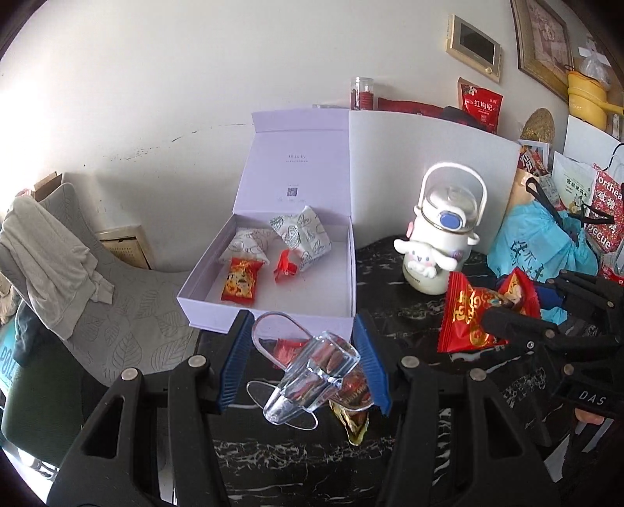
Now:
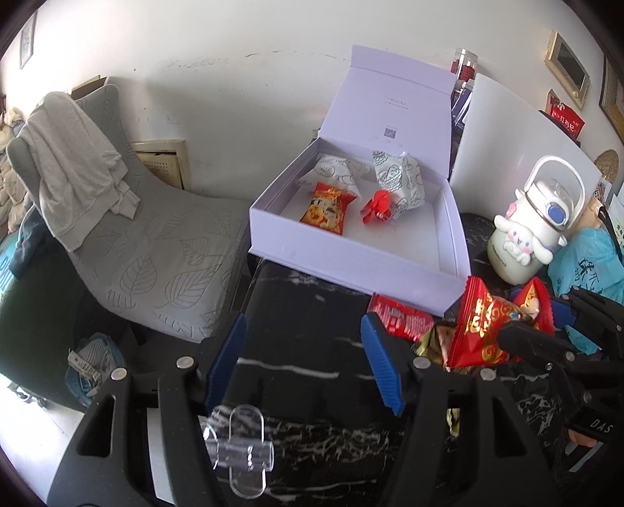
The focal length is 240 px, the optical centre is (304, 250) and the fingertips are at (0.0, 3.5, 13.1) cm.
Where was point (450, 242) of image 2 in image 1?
[349, 282]
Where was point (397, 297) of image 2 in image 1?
[302, 338]
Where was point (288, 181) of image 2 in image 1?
[208, 264]
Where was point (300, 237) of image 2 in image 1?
[217, 312]
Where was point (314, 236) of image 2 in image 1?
[226, 309]
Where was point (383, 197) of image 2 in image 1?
[285, 257]
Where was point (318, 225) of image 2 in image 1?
[234, 296]
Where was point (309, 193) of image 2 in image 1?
[228, 268]
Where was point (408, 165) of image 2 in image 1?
[305, 221]
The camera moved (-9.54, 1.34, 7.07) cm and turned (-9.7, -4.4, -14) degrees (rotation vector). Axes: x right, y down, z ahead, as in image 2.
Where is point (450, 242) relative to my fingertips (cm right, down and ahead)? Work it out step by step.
Match in image 1: (349, 282)
Lens distortion: too large to triangulate
Depth by eye: about 25.5 cm
Right of the camera: about 17.8 cm
Down from the camera: about -1.0 cm
From the fingertips = (right, down, depth) - fingertips = (17.8, -1.0, 25.5) - (0.0, 3.5, 13.1) = (17.8, -4.5, 12.4) cm
Would closing now pinch that exact spot? no
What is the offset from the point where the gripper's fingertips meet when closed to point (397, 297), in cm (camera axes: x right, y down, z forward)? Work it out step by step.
Match in image 1: (302, 338)
Lens distortion: too large to triangulate
Depth by eye: about 22.4 cm
Right of the camera: about 9.3 cm
Down from the camera: about 4.8 cm
From the fingertips = (right, down, depth) - fingertips = (9.3, 4.8, 22.4) - (0.0, 3.5, 13.1) = (9.3, 1.3, 9.3) cm
Would closing now pinch that exact spot? no
